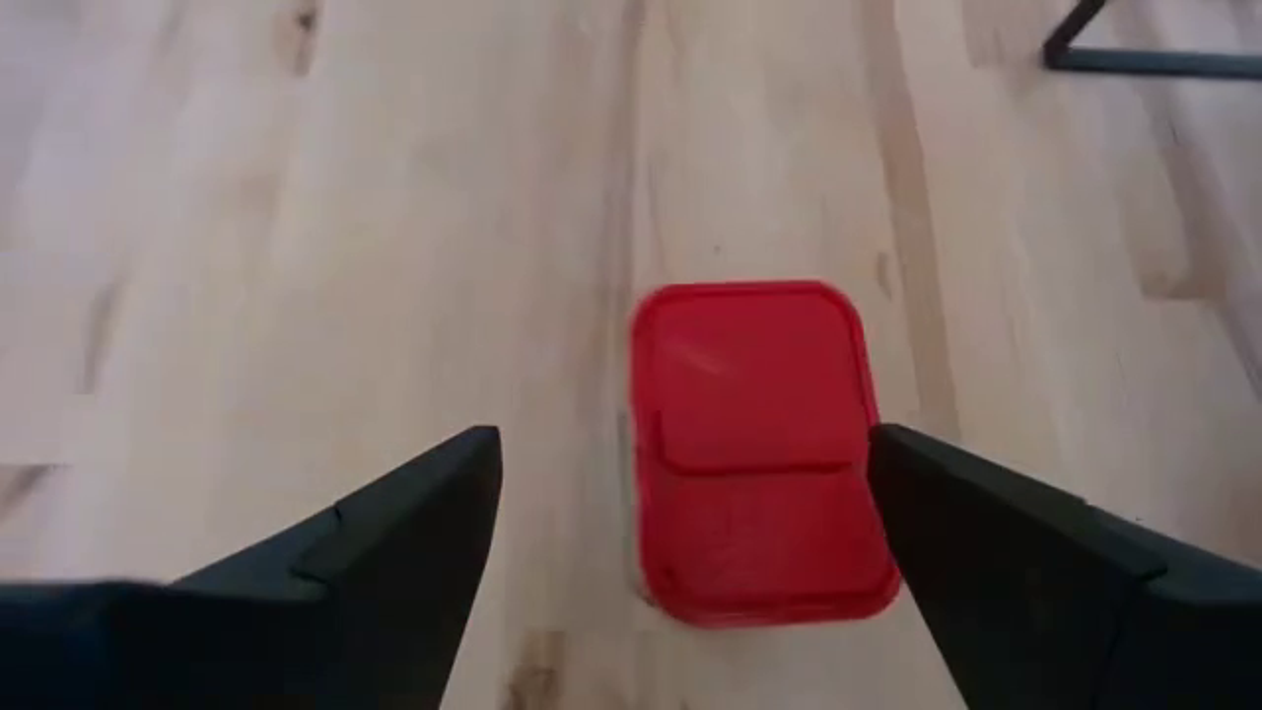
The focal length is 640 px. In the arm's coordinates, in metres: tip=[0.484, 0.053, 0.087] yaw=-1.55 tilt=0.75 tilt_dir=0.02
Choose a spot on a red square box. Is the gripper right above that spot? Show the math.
Red square box: pixel (756, 444)
Going straight down, the gripper lands at: (688, 466)
Gap right in the image ≈ 0.012 m
Gap up in the image ≈ 0.004 m
Image right, in the arm's axes = (cos(yaw), sin(yaw)) = (cos(-1.55), sin(-1.55)) = (0.021, -1.000)
Image up, in the arm's axes = (-sin(yaw), cos(yaw)) = (1.000, 0.021)
Move = gap right * image right + gap up * image up = 0.012 * (0.021, -1.000) + 0.004 * (1.000, 0.021) = (0.004, -0.012) m
Goal = tip + move = (0.484, 0.053) + (0.004, -0.012) = (0.488, 0.041) m
Distance to move = sqrt(0.004^2 + (-0.012)^2) = 0.013 m
Lined up (within 0.02 m)? 0.013 < 0.02, so yes
